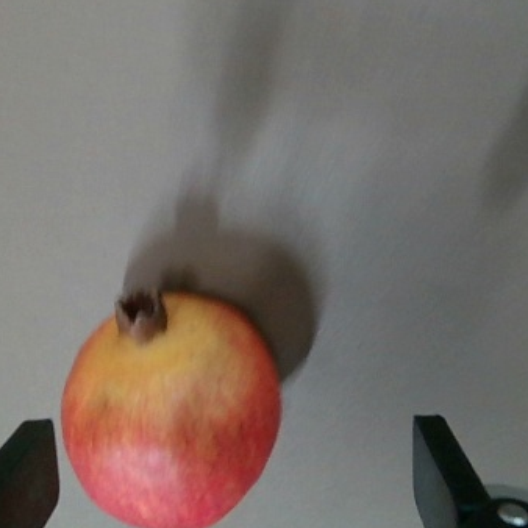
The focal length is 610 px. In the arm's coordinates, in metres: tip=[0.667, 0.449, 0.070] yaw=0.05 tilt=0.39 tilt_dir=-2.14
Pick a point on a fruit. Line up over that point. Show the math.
Fruit: pixel (172, 411)
Going straight down, the gripper lands at: (284, 301)
Offset right in the picture ≈ -0.022 m
Offset up in the picture ≈ -0.005 m
Picture right, in the arm's axes = (cos(yaw), sin(yaw)) = (cos(0.05), sin(0.05)) = (0.999, 0.050)
Picture up, in the arm's axes = (-sin(yaw), cos(yaw)) = (-0.050, 0.999)
Move = offset right × picture right + offset up × picture up = -0.022 × (0.999, 0.050) + (-0.005) × (-0.050, 0.999) = (-0.022, -0.006) m
Goal = tip + move = (0.667, 0.449) + (-0.022, -0.006) = (0.645, 0.443) m
Length of the move = √((-0.022)² + (-0.006)²) = 0.023 m
Lined up to begin with (within 0.02 m)? 0.023 ≥ 0.02, so no
